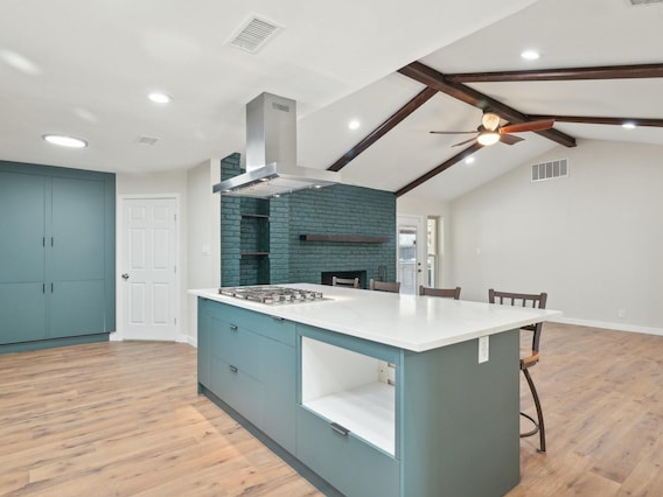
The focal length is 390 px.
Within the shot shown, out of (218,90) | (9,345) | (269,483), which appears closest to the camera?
(269,483)

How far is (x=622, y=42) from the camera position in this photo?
284 cm

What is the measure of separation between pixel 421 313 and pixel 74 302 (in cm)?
502

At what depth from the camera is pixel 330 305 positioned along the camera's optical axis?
2.45 metres

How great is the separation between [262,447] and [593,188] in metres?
6.62

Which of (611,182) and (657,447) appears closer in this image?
(657,447)

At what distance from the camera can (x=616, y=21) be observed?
8.37 ft

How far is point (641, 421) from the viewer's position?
280 centimetres

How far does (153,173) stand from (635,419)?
5903 millimetres

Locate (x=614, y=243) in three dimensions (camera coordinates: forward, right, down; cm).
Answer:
(622, 452, -8)

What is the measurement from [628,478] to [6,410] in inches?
169

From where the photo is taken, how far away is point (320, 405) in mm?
2017

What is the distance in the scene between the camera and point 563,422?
2776 mm

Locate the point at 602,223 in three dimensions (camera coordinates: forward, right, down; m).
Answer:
(6.35, 4.43, -0.41)

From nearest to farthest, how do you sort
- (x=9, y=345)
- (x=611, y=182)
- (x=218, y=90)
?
1. (x=218, y=90)
2. (x=9, y=345)
3. (x=611, y=182)

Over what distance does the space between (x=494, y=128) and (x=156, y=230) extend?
185 inches

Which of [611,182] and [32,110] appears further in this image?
[611,182]

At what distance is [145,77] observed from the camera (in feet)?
8.66

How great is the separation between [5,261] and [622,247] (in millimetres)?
8707

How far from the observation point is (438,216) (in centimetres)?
885

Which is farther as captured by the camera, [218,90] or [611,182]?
[611,182]

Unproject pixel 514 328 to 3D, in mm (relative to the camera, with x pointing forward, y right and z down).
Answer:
(1889, 886, 388)

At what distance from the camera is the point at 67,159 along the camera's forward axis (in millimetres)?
4750
